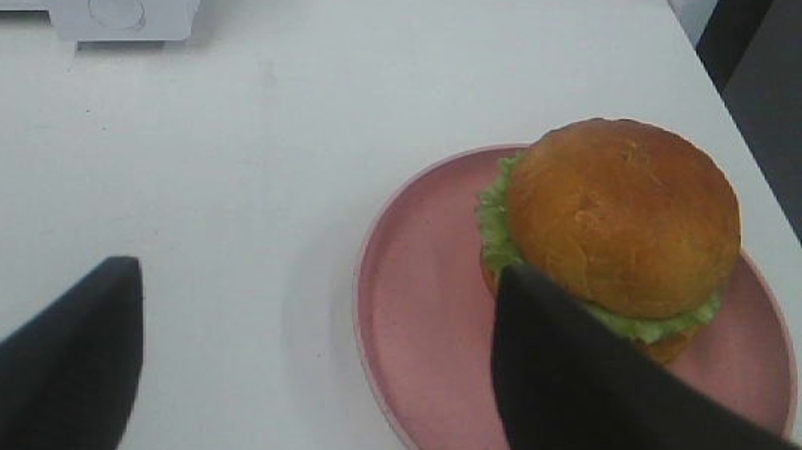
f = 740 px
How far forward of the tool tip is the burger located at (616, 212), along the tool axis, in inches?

6.5 in

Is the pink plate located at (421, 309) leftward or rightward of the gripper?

right

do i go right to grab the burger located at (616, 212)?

yes

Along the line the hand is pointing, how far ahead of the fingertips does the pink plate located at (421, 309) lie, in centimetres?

20.3 cm

